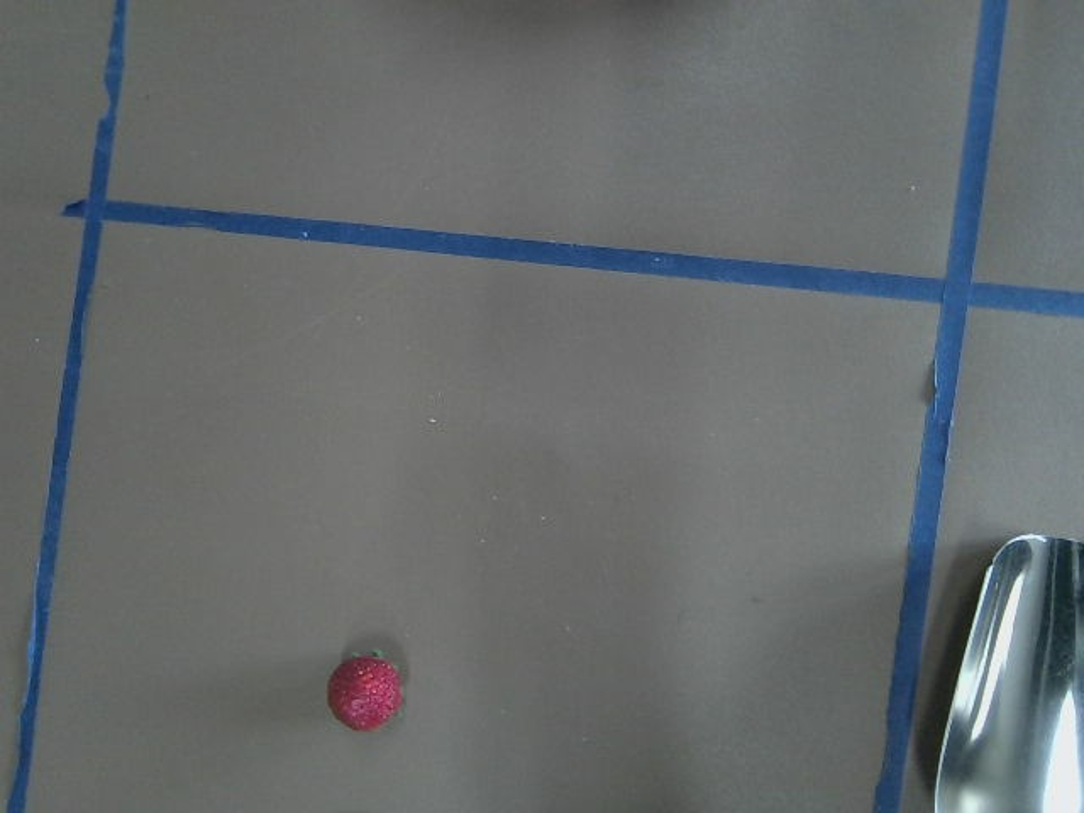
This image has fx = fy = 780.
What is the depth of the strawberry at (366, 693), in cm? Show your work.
Physical size ≈ 3.2 cm
Endpoints: (339, 666), (391, 717)
Size in pixels = √((391 - 339)² + (717 - 666)²) = 73 px
Distance from the camera = focal length · physical size / size in pixels = 780 · 3.2 / 73 = 34.2 cm
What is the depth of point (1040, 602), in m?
0.305
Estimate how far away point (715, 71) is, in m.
0.341
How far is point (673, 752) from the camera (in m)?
0.339
